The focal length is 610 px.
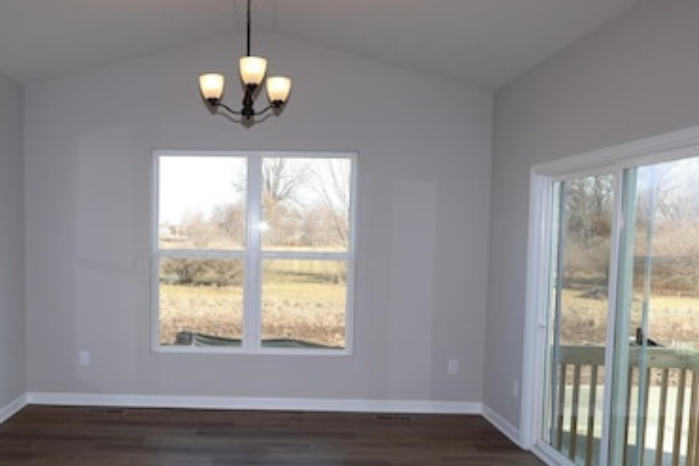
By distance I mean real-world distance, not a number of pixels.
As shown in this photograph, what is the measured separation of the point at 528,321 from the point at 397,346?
3.75 ft

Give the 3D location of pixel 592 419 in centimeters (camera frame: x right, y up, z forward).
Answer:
(140, -111, 386)

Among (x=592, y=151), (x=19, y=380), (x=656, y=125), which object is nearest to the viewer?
(x=656, y=125)

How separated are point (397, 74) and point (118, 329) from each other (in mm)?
3135

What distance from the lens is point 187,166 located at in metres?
5.06

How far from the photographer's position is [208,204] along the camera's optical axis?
5.10 meters

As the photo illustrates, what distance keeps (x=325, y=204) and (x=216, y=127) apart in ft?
3.67

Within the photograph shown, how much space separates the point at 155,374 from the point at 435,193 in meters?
2.79

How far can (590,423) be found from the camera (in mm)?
3883

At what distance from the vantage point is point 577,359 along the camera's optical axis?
4.08 metres

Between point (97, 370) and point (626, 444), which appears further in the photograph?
point (97, 370)

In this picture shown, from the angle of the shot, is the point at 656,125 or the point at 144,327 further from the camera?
the point at 144,327

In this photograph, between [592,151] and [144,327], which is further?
[144,327]

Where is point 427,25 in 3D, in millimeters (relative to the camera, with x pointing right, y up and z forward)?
(484, 1355, 4237)

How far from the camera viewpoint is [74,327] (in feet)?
15.9

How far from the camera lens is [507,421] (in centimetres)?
485

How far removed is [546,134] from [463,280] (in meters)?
1.44

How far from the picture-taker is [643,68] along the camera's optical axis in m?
3.35

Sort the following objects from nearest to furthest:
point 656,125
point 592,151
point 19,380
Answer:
point 656,125, point 592,151, point 19,380

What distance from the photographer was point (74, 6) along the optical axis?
3663 millimetres

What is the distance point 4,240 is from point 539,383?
161 inches

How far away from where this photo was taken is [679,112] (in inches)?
121

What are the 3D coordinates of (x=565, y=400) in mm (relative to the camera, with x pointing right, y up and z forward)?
(1366, -1095, 4202)
